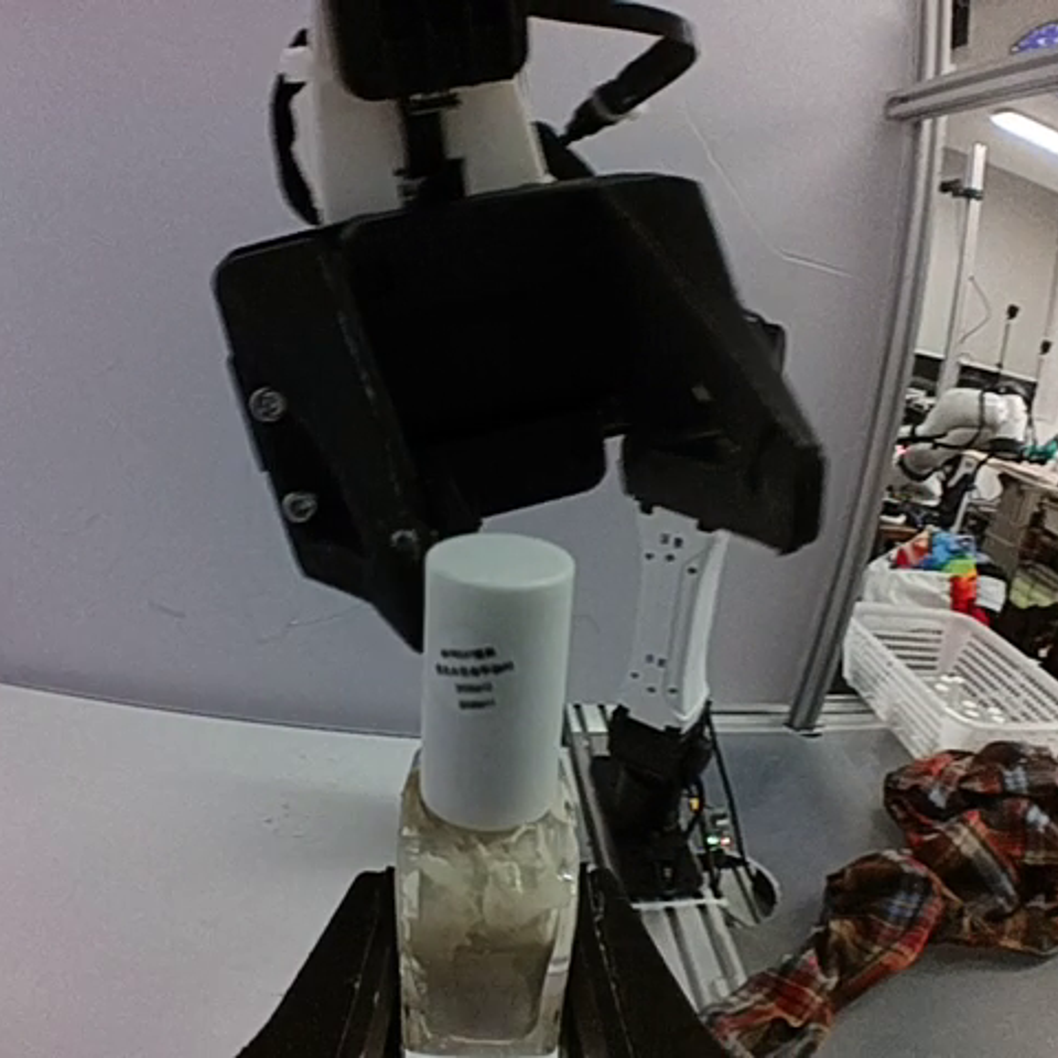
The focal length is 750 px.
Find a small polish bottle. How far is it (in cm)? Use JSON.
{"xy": [488, 854], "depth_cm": 7.9}
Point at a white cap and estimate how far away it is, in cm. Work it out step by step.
Position in the image: (497, 589)
Endpoints: (425, 680), (566, 684)
Size in pixels = √((566 - 425)² + (684 - 680)²) = 141 px
Physical size ≈ 1.5 cm
Distance from the camera = focal length × physical size / size in pixels = 750 × 1.5 / 141 = 8.0 cm
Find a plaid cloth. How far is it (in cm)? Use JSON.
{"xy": [1001, 871], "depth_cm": 51.2}
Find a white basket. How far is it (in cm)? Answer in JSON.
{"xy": [942, 640], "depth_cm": 99.6}
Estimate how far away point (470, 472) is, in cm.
16.3
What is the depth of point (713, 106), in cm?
63.3
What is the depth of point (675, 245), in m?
0.13
